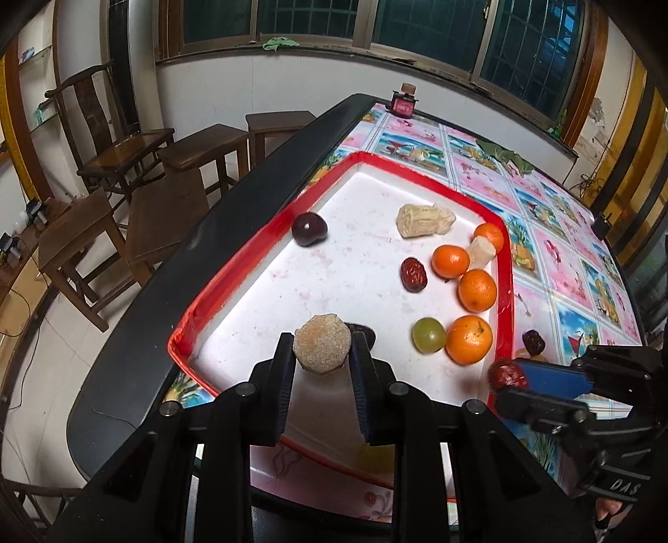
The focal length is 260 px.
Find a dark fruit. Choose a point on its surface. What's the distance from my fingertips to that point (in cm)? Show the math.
Where the fingertips would meet: pixel (320, 340), depth ≈ 13.1 cm
Dark fruit: pixel (309, 227), depth ≈ 20.7 cm
Ahead = object depth - fingertip depth = 20.7 - 13.1 = 7.6 cm
Right of the fingertips ≈ -0.9 cm
Down from the fingertips ≈ -7.3 cm
Straight-line distance = √(ahead² + right² + down²) = √(7.6² + (-0.9)² + (-7.3)²) = 10.6 cm
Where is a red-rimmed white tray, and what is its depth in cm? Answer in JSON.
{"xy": [274, 283], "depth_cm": 19.3}
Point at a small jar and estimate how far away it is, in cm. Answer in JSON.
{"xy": [402, 106], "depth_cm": 50.0}
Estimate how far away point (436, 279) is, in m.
0.21
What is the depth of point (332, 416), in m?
0.14
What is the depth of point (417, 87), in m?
0.98
